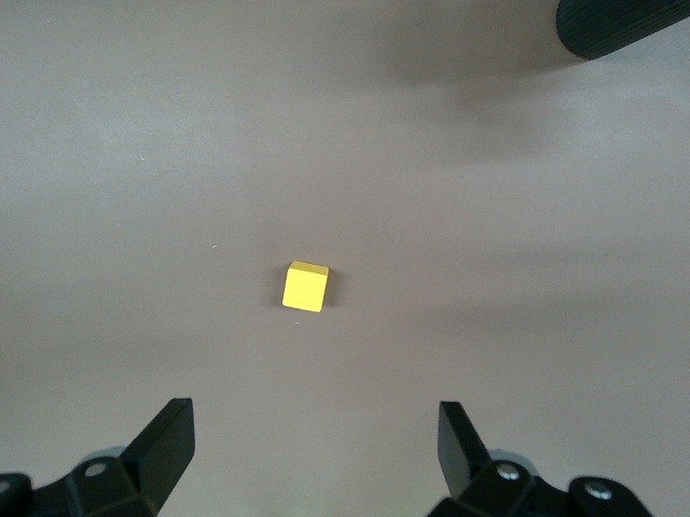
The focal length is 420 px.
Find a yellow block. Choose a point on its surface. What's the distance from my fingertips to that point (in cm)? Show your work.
Where the fingertips would meet: pixel (320, 411), depth ~ 16.4 cm
Yellow block: pixel (305, 284), depth ~ 52.2 cm
Forward = object depth - fingertip depth = 52.2 - 16.4 = 35.8 cm
Right of the fingertips ~ -4.2 cm
Down from the fingertips ~ -2.9 cm
Total distance = sqrt(forward**2 + right**2 + down**2) = sqrt(35.8**2 + (-4.2)**2 + (-2.9)**2) = 36.2 cm
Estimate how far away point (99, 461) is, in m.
0.113
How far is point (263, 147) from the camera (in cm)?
53.8
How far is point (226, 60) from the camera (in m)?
0.517
